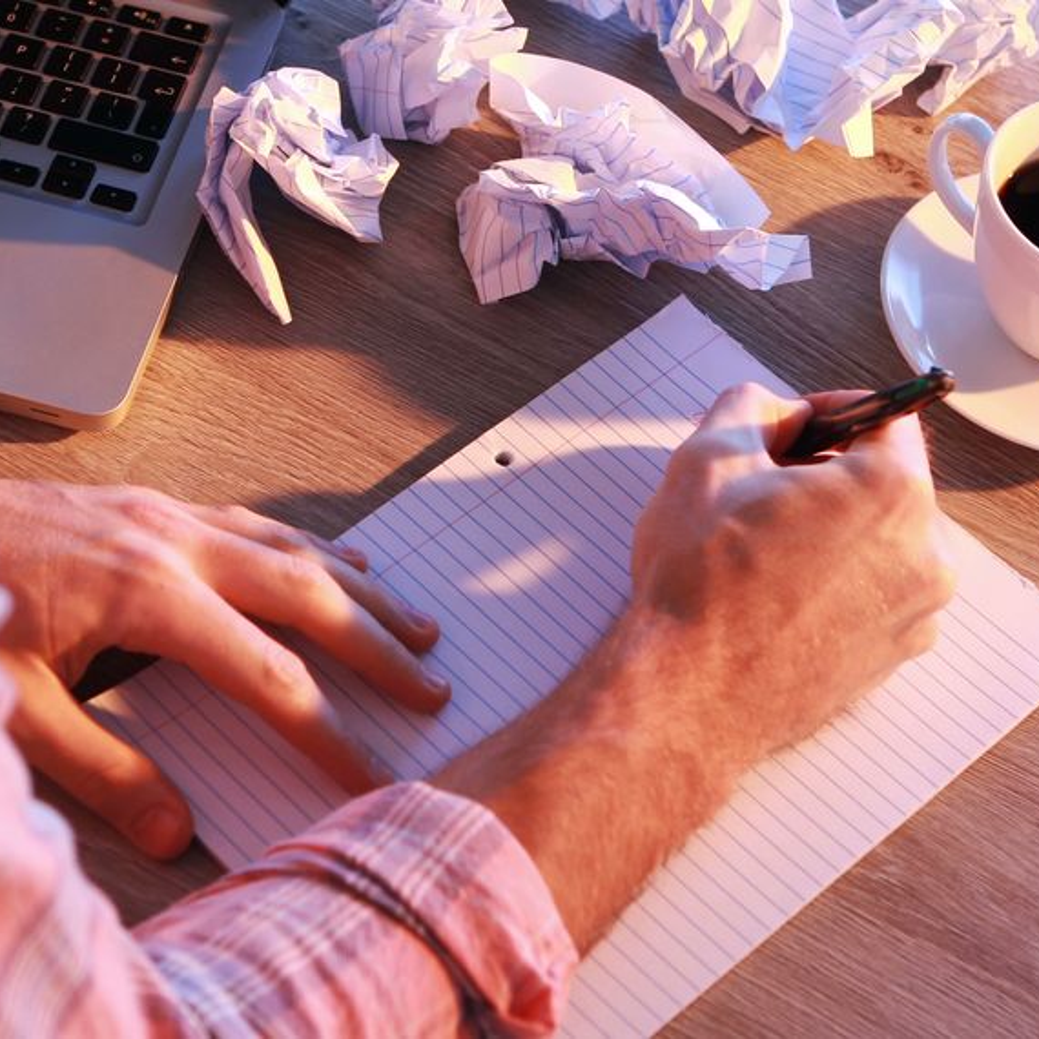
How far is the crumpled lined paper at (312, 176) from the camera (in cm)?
81.4
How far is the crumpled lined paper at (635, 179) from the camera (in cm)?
83.4
